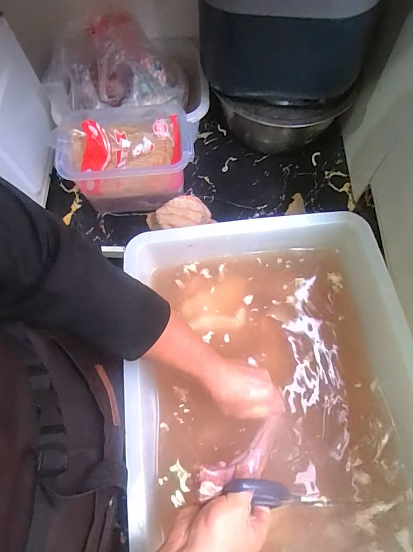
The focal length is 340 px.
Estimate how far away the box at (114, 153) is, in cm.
67.3
